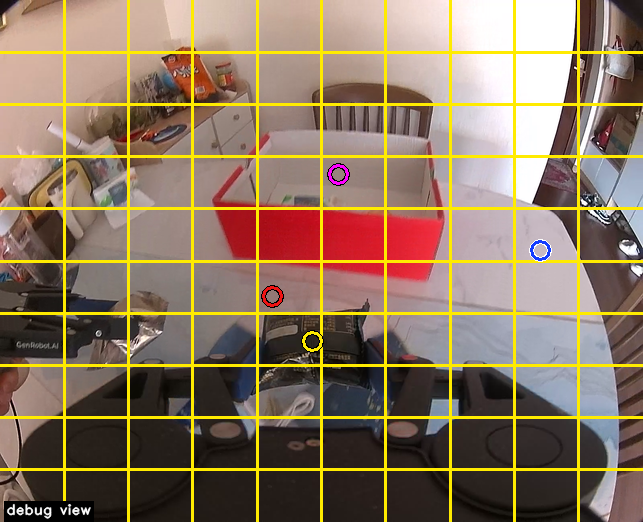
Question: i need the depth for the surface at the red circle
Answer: I'd estimate 385 mm.

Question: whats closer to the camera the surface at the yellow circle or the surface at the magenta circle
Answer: The surface at the yellow circle is closer.

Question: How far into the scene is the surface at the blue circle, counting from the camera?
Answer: It's 398 mm away.

